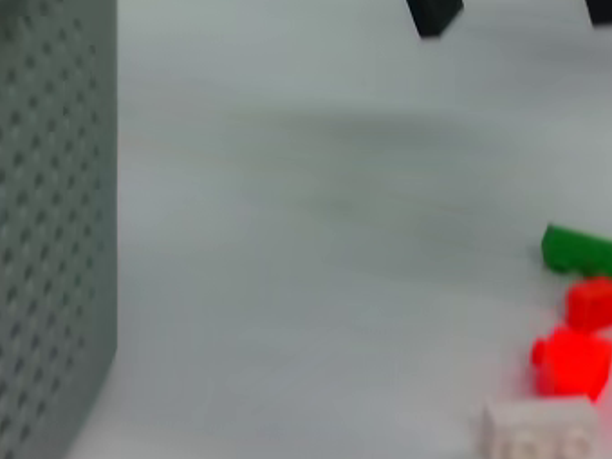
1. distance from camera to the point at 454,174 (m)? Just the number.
0.513
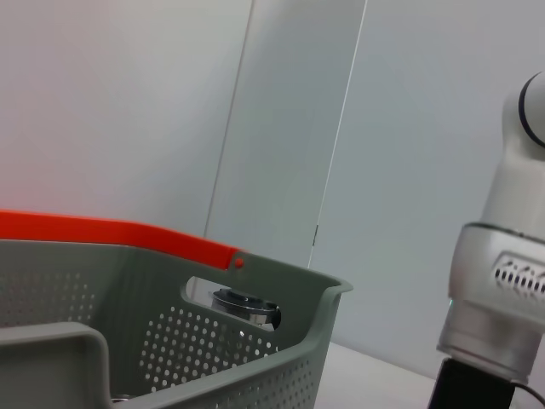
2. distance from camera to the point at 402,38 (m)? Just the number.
0.980
